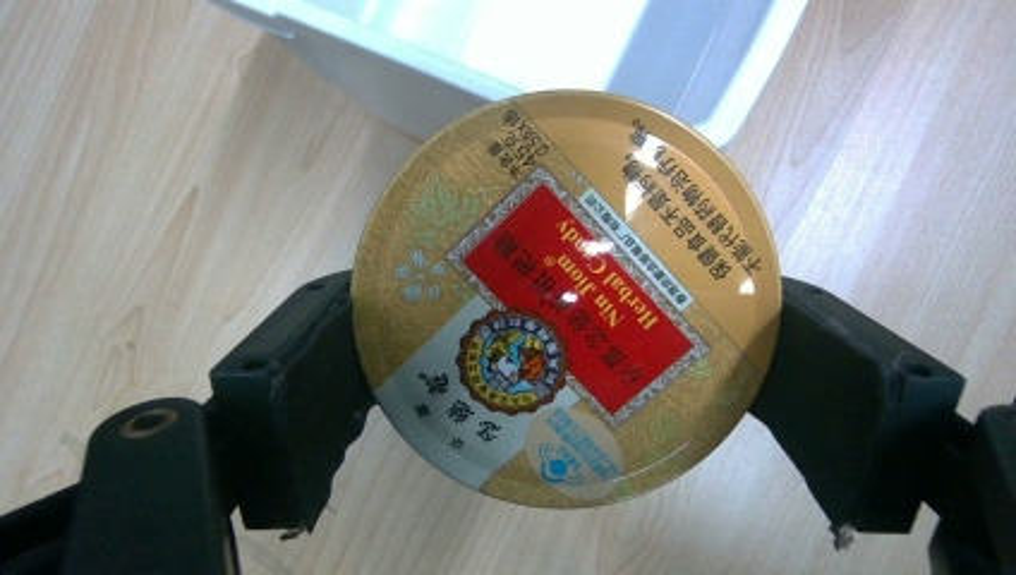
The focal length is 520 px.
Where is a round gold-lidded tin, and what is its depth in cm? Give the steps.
Position in the image: (566, 279)
Edge pixels: (417, 448), (715, 150)
Apparent span = sqrt((715 - 417)^2 + (448 - 150)^2) = 421 px
Actual span ≈ 6.8 cm
Depth = focal length * actual span / apparent span = 520 * 6.8 / 421 = 8.4 cm
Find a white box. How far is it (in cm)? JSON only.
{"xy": [427, 58], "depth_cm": 13.3}
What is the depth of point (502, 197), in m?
0.079
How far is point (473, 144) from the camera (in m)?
0.079
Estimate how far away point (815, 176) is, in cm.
24.1
